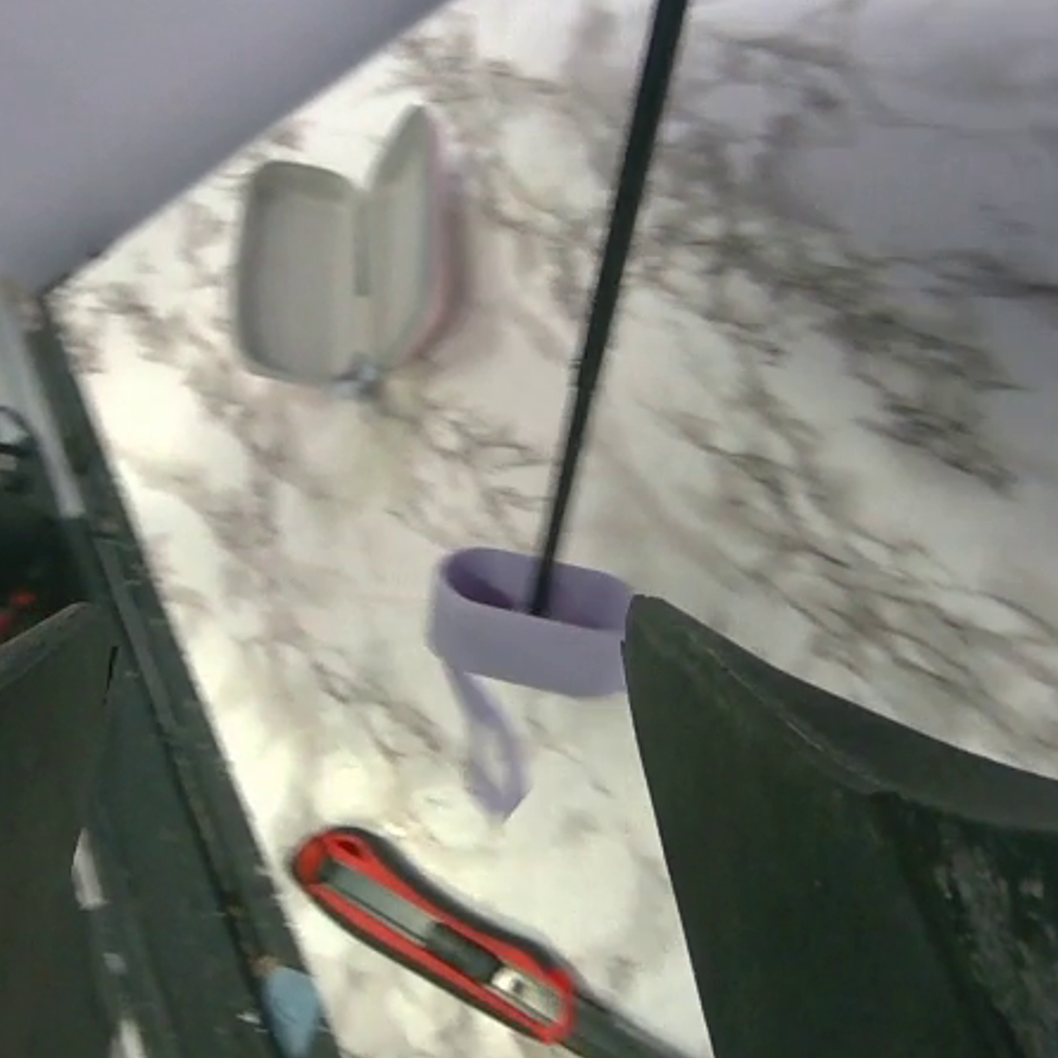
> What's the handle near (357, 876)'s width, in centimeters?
3.2 cm
